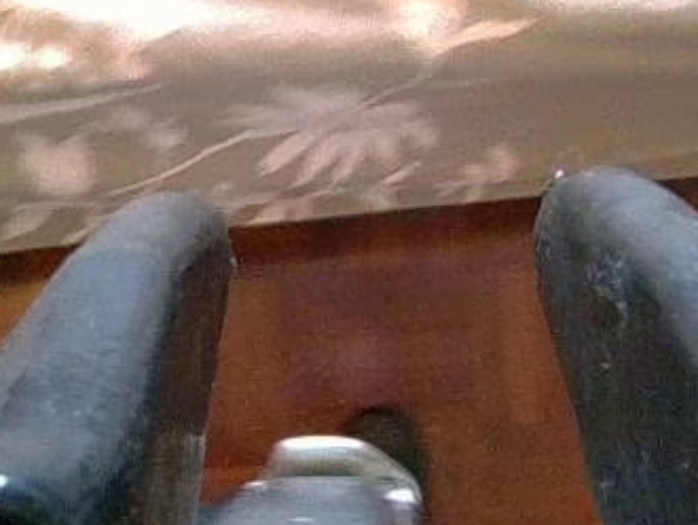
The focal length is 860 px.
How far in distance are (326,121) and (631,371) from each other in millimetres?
343

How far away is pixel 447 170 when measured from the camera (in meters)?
0.463

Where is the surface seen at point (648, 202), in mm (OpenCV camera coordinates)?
(28, -6, 81)

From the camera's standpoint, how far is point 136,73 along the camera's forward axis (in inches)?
13.69

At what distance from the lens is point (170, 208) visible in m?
0.086

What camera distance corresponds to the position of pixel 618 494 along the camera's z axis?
0.252 feet

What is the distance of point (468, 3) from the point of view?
333mm

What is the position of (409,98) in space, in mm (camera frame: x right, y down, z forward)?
(26, -74, 388)

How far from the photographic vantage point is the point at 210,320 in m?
0.084

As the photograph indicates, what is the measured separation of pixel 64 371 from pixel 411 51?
310 millimetres

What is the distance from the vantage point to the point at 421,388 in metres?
0.702

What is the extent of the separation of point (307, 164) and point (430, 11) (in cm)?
13.3

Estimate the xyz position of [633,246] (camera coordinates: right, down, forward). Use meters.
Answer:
(0.025, -0.001, 0.075)

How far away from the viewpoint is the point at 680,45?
36.2 cm

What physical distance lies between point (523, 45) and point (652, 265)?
302 millimetres

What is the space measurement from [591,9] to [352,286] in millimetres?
401

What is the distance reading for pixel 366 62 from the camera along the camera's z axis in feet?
1.174
